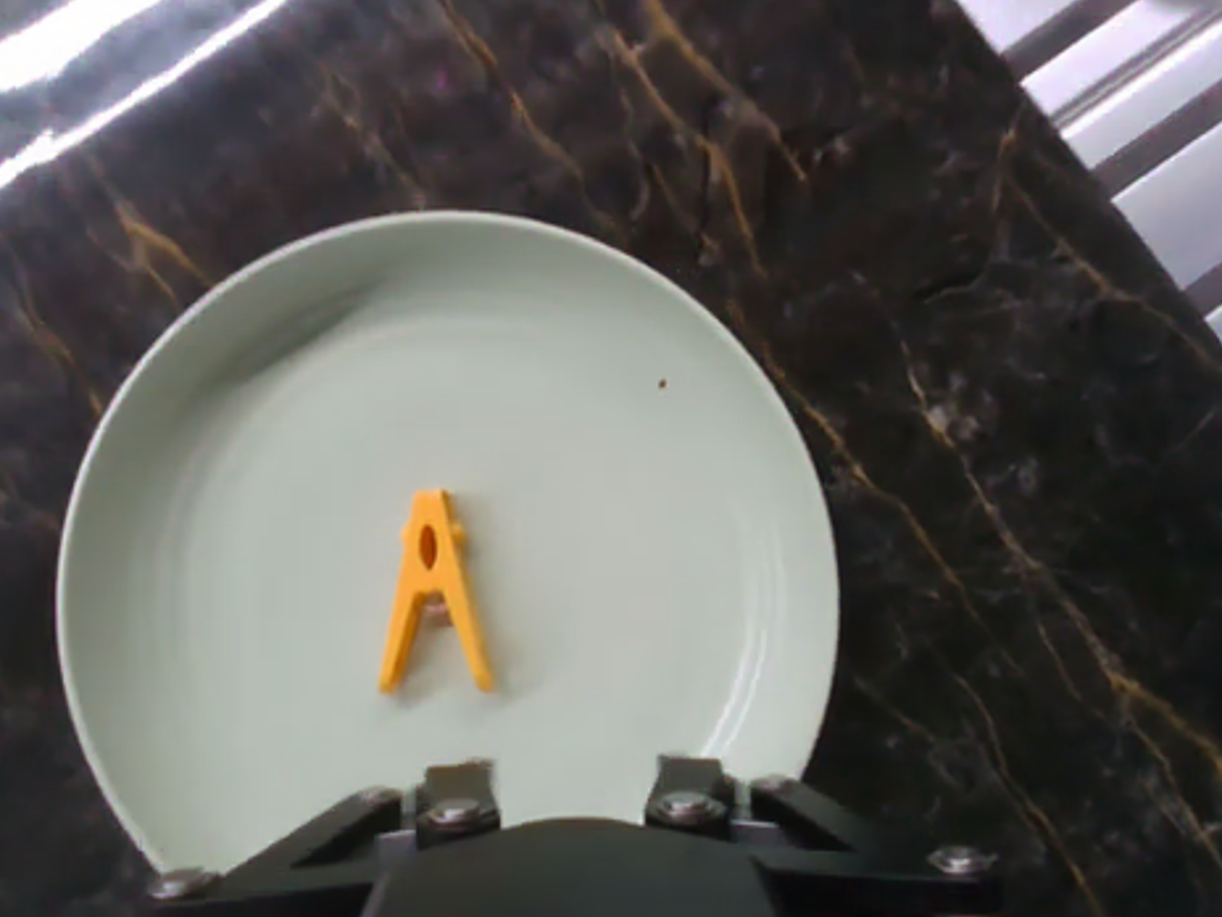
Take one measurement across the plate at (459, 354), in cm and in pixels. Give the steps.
Physical size ≈ 19.4 cm
Opposite edges: (61, 572), (814, 481)
Size in the image = sqrt((814 - 61)^2 + (572 - 481)^2) = 758 px
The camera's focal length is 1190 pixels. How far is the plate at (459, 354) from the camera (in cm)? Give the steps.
Distance from the camera = focal length * physical size / size in the image = 1190 * 19.4 / 758 = 30.5 cm
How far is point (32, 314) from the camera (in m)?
0.343
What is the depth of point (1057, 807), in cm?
31.3
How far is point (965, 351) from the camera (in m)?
0.319
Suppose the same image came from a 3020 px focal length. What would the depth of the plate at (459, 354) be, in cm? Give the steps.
Distance from the camera = focal length * physical size / size in the image = 3020 * 19.4 / 758 = 77.3 cm
